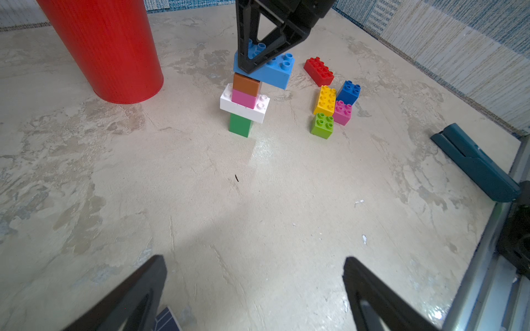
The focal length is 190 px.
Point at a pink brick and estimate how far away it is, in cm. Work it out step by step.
Pixel: (343, 109)
Edge pixels: (339, 124), (344, 104)
Span in the image = √((344 - 339)² + (124 - 104)²) = 21 px
Real span ≈ 3.8 cm
Distance from the camera = focal length × real span / span in the image = 190 × 3.8 / 21 = 34.4 cm
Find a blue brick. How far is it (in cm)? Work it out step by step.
Pixel: (348, 93)
Edge pixels: (344, 102), (353, 84)
Span in the image = √((353 - 344)² + (102 - 84)²) = 20 px
Real span ≈ 3.8 cm
Distance from the camera = focal length × real span / span in the image = 190 × 3.8 / 20 = 36.1 cm
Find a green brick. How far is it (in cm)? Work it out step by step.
Pixel: (323, 122)
Edge pixels: (312, 121), (333, 129)
Span in the image = √((333 - 312)² + (129 - 121)²) = 22 px
Real span ≈ 3.6 cm
Distance from the camera = focal length × real span / span in the image = 190 × 3.6 / 22 = 31.1 cm
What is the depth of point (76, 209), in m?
0.207
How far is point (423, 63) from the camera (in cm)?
55.6
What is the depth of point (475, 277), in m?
0.243
